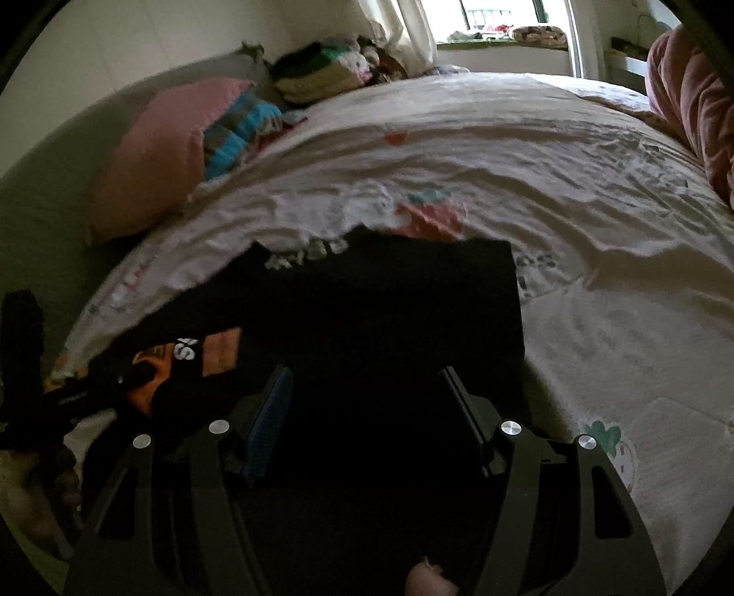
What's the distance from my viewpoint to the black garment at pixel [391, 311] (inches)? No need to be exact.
approximately 8 inches

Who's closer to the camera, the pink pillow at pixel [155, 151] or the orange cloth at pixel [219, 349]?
the orange cloth

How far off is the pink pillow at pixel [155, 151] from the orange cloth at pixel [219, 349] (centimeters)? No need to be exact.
approximately 63 centimeters

